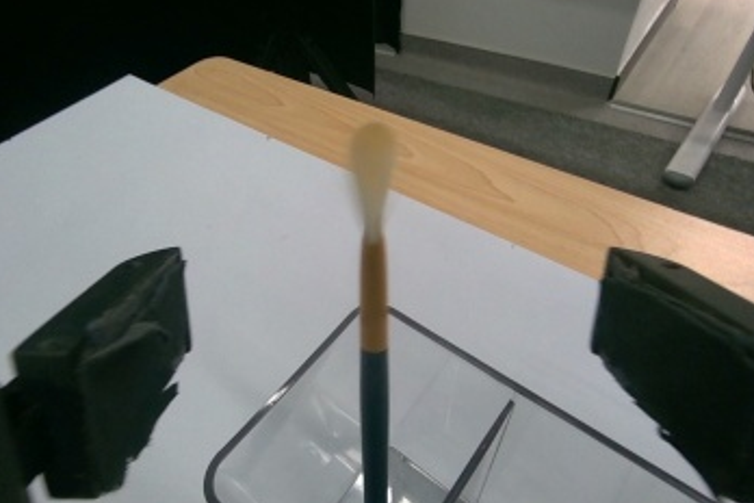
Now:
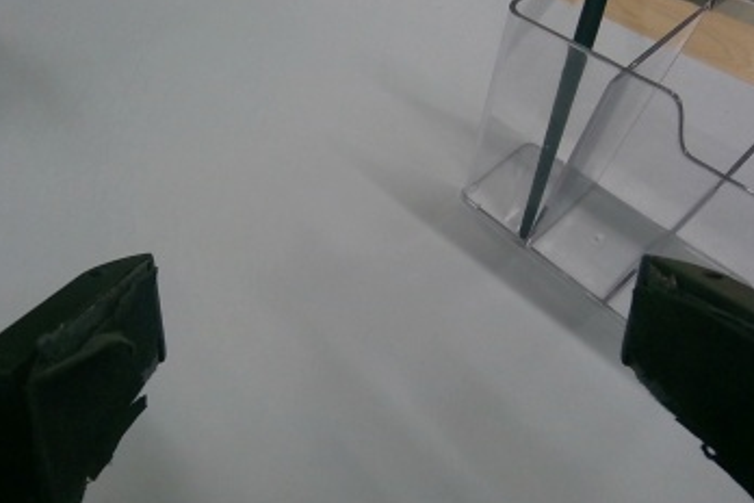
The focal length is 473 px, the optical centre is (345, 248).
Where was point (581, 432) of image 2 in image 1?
out of view
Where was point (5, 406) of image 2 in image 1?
on the gripper
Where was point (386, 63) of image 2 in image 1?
[217, 331]
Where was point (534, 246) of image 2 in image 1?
out of view
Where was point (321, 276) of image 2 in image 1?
out of view
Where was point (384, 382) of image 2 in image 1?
out of view
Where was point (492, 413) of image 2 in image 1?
out of view
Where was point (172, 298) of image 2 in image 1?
out of view
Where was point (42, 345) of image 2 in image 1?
on the gripper
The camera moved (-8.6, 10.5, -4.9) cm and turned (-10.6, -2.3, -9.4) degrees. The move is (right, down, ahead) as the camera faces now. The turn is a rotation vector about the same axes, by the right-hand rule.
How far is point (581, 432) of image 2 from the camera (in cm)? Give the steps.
In image 1: out of view, so can't triangulate
Depth ≈ 18.0 cm
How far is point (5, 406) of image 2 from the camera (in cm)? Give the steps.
In image 1: it moves with the camera, so can't triangulate
Depth ≈ 5.6 cm
